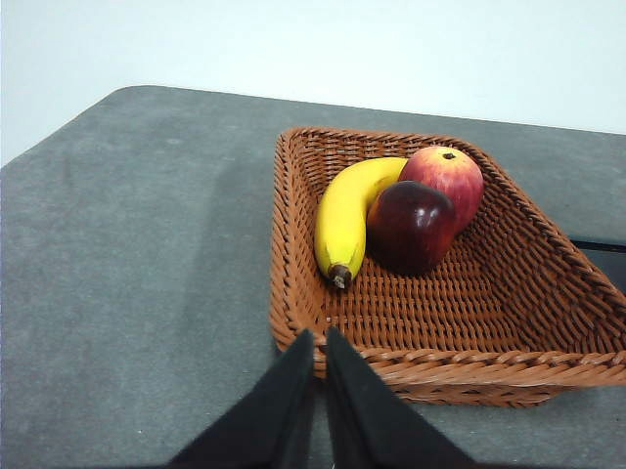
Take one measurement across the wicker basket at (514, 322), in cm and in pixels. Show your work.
True span ≈ 19.4 cm
Opposite edges: (271, 260), (604, 275)
Apparent span = √((604 - 271)² + (275 - 260)²) = 333 px
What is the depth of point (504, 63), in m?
0.67
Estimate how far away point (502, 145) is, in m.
0.63
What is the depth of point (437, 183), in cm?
33.6
